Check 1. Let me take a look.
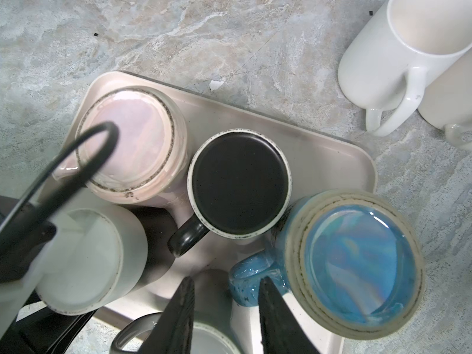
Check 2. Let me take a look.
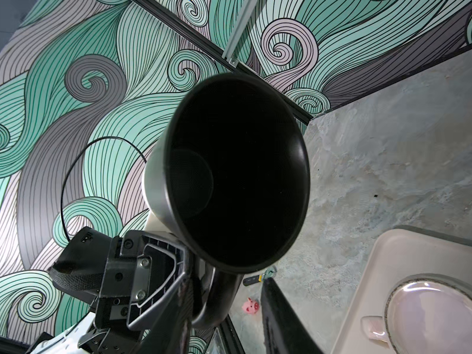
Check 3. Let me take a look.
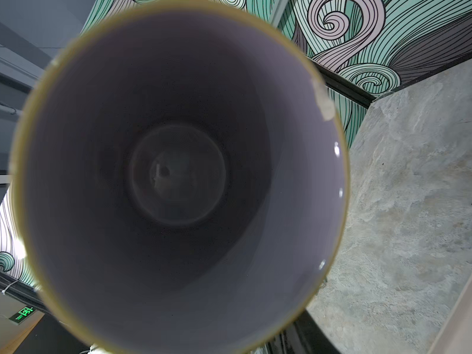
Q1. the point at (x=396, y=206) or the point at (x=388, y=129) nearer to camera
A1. The point at (x=396, y=206)

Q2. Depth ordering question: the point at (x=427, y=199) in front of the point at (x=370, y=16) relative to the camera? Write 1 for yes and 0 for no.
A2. 1

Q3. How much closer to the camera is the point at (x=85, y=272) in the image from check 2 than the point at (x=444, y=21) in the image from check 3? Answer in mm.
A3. 211 mm

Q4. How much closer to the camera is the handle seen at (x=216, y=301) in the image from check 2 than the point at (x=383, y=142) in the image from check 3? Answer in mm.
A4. 421 mm

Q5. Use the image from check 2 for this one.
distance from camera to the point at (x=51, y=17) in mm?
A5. Approximately 544 mm

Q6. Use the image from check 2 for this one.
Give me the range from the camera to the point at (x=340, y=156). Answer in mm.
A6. Approximately 533 mm

